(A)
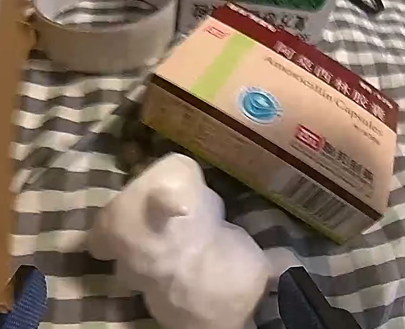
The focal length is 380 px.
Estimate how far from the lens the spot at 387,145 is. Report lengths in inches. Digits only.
5.8
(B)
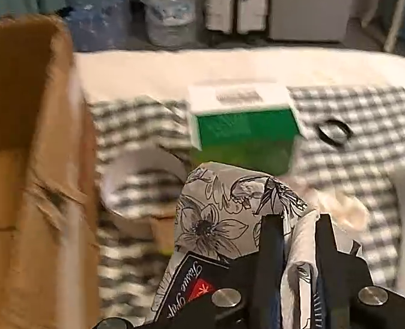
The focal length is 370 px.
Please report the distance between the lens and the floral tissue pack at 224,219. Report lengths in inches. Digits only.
5.6
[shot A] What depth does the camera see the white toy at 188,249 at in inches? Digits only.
4.3
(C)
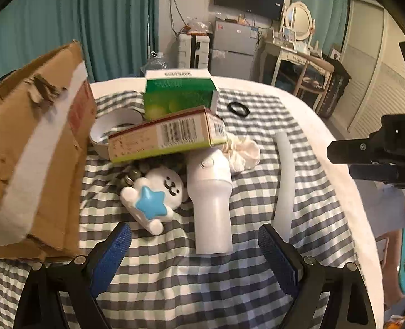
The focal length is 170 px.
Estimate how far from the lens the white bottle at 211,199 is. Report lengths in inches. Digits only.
5.6
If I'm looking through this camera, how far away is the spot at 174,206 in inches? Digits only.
5.9
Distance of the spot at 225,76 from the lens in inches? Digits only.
56.4
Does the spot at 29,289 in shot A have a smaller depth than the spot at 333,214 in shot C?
yep
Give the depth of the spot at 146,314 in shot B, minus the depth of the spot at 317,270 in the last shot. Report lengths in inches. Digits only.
8.2
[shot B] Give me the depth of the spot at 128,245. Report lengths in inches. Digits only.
12.1
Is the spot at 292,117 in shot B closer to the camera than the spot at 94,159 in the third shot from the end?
nope
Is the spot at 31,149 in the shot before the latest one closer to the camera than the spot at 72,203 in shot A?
nope
